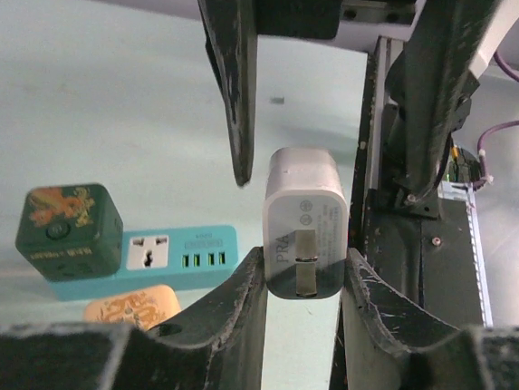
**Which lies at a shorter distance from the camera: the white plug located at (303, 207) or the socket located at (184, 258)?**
The white plug

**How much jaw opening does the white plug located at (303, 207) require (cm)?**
Around 3 centimetres

